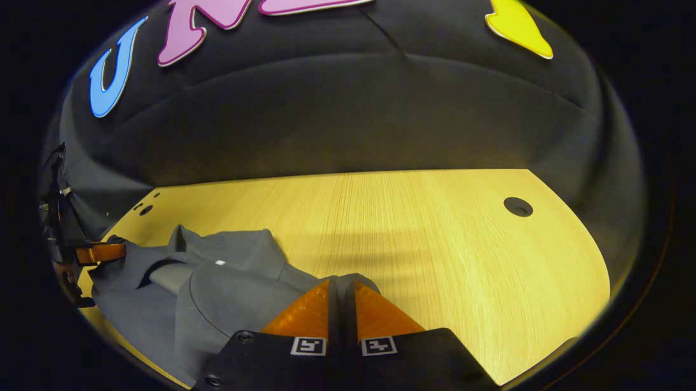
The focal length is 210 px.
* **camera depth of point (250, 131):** 29.8 centimeters
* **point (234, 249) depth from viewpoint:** 22.2 centimeters
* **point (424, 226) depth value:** 24.4 centimeters
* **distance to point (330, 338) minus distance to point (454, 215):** -18.2 centimeters
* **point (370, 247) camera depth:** 23.1 centimeters
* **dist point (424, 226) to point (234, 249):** 24.4 centimeters
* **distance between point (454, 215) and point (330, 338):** 24.1 centimeters
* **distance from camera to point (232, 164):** 36.2 centimeters
